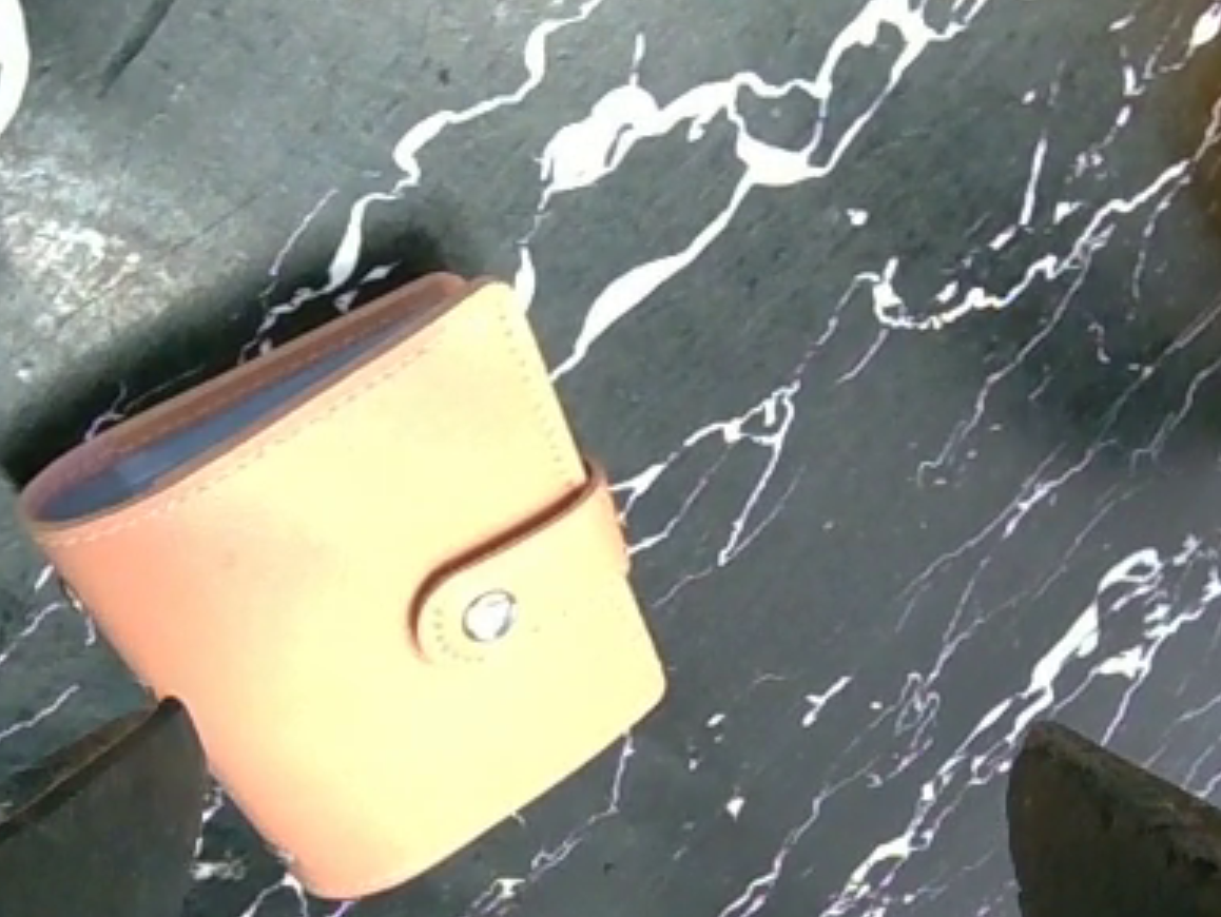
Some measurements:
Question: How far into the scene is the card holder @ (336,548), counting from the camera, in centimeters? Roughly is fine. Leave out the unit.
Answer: 21

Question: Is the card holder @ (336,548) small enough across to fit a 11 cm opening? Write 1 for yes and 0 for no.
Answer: 1

